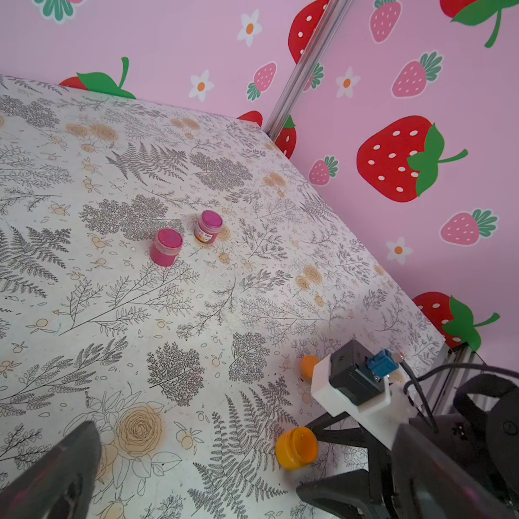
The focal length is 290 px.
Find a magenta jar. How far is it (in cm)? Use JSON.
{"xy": [168, 242], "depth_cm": 34.4}
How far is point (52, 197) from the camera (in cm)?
34.3
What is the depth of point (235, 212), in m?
0.506
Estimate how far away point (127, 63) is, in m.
0.531
